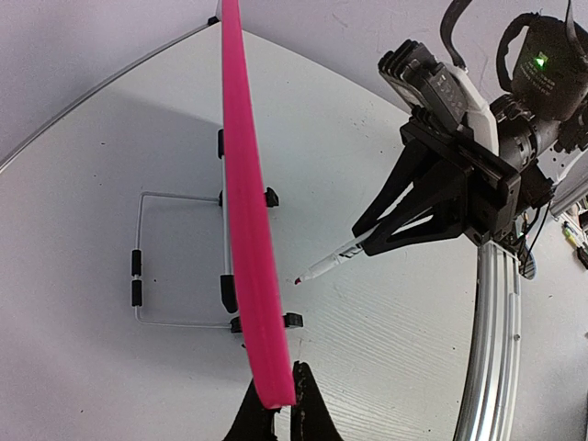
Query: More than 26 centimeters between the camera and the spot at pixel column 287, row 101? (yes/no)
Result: yes
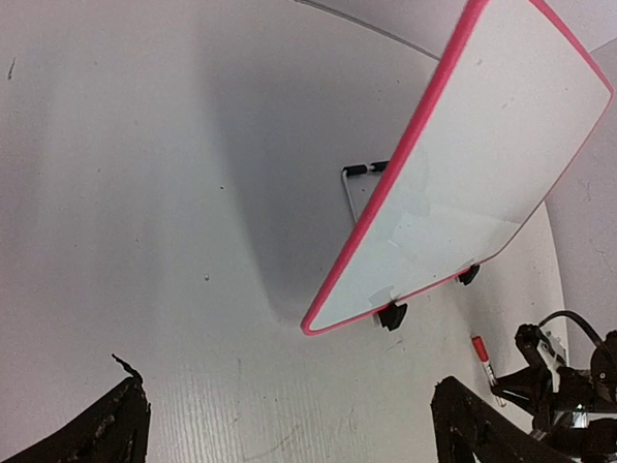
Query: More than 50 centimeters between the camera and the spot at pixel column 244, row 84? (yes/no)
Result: no
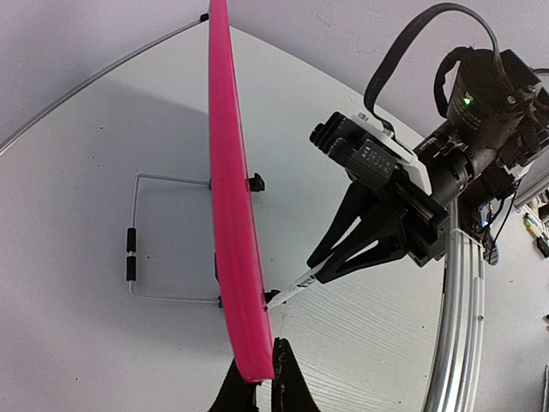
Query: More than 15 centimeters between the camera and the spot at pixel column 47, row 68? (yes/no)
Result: yes
